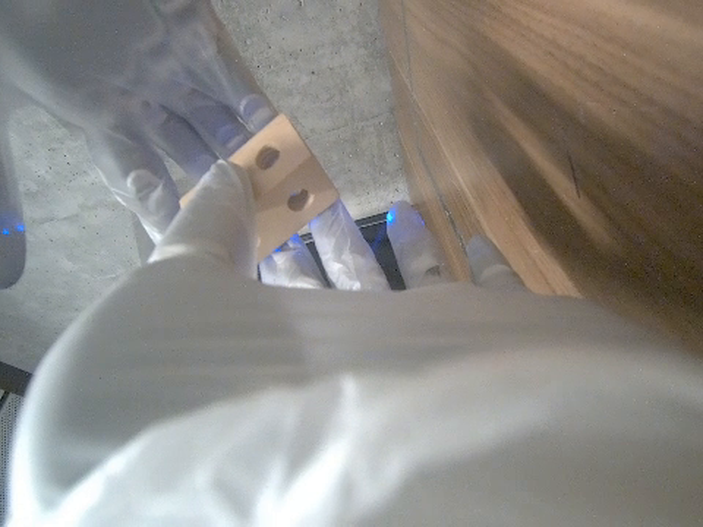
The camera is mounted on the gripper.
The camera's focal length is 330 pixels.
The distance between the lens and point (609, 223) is 13.3 cm.
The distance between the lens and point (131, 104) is 17.3 cm.
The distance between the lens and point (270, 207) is 13.2 cm.
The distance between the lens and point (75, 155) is 74.5 cm.
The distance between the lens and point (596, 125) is 12.7 cm.
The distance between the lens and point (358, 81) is 71.0 cm.
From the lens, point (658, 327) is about 11.8 cm away.
